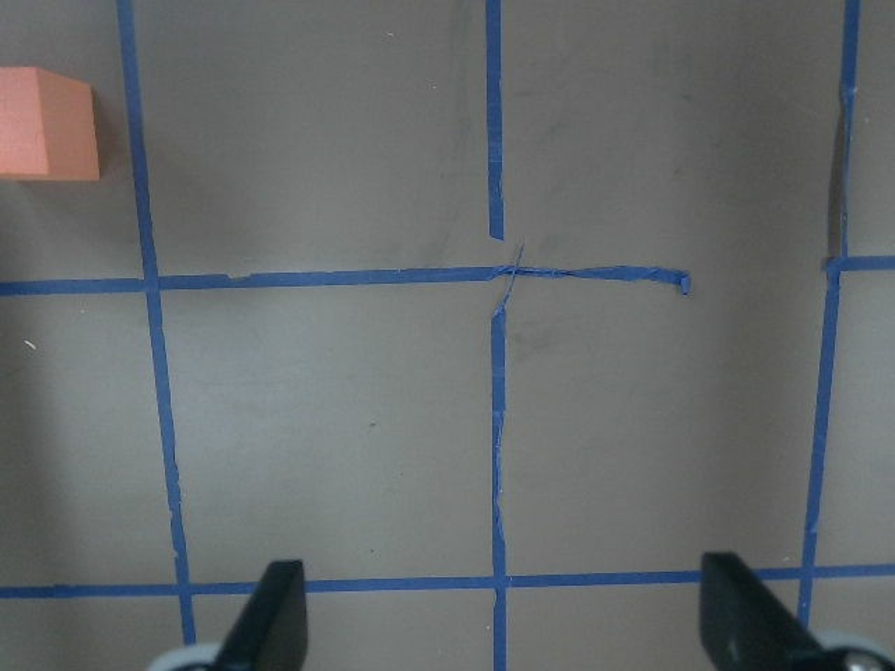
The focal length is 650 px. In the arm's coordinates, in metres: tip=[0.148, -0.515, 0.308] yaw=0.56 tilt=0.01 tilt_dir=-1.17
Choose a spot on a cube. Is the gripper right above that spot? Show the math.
Cube: at (48, 133)
Going straight down, the gripper lands at: (468, 363)
Error right in the picture ≈ -0.250 m
Error up in the picture ≈ 0.156 m
Picture right, in the arm's axes = (cos(yaw), sin(yaw)) = (cos(0.56), sin(0.56)) = (0.847, 0.531)
Picture up, in the arm's axes = (-sin(yaw), cos(yaw)) = (-0.531, 0.847)
Move = error right × picture right + error up × picture up = -0.250 × (0.847, 0.531) + 0.156 × (-0.531, 0.847) = (-0.295, -0.001) m
New position = tip + move = (0.148, -0.515) + (-0.295, -0.001) = (-0.147, -0.516) m
Distance to move = √((-0.295)² + (-0.001)²) = 0.295 m
Lined up (within 0.02 m)? 0.295 ≥ 0.02, so no
